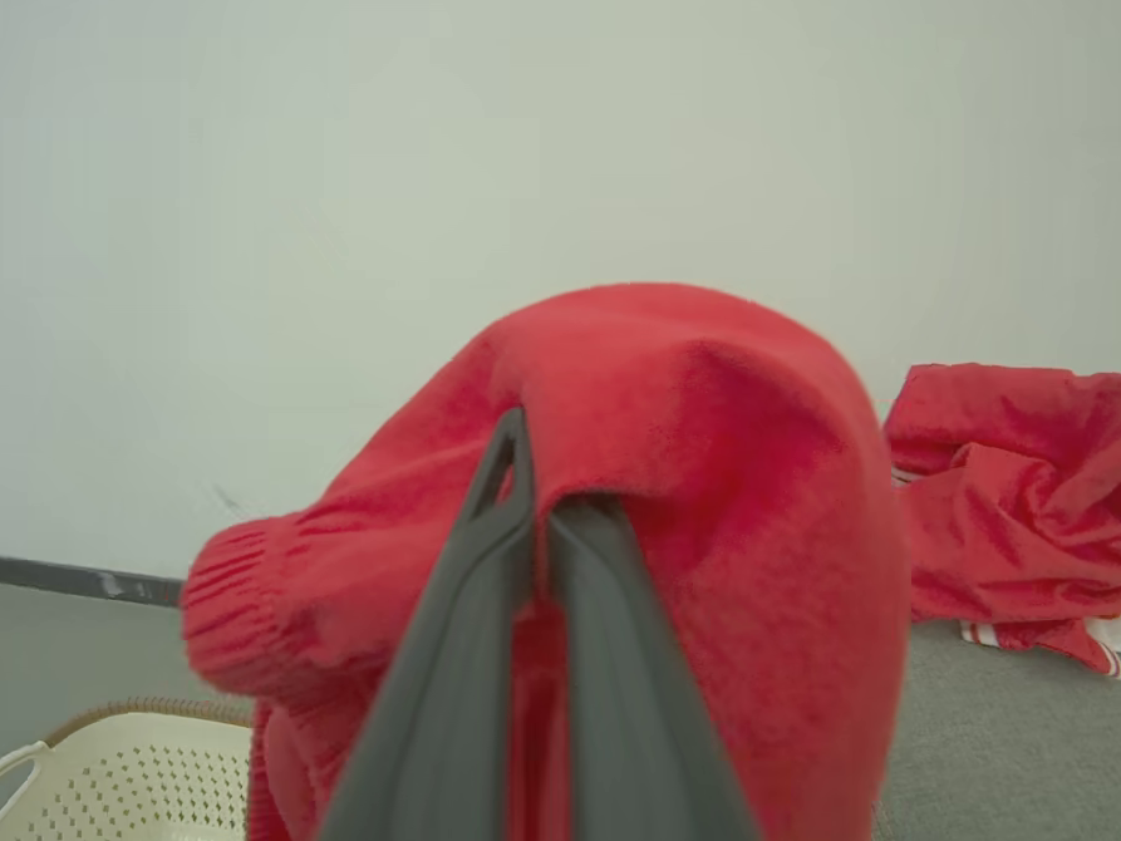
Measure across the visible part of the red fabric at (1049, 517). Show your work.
Real size ≈ 13.0 cm
Endpoints: (1040, 645), (1060, 370)
Apparent size = √((1060 - 1040)² + (645 - 370)²) = 276 px
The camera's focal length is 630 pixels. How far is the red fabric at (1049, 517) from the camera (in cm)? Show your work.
Distance = focal length · real size / apparent size = 630 · 13.0 / 276 = 29.7 cm
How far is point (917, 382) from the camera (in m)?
0.347
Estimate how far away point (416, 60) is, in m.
0.472
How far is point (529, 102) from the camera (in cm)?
47.5
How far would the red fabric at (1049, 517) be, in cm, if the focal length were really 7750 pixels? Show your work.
Distance = focal length · real size / apparent size = 7750 · 13.0 / 276 = 365.0 cm
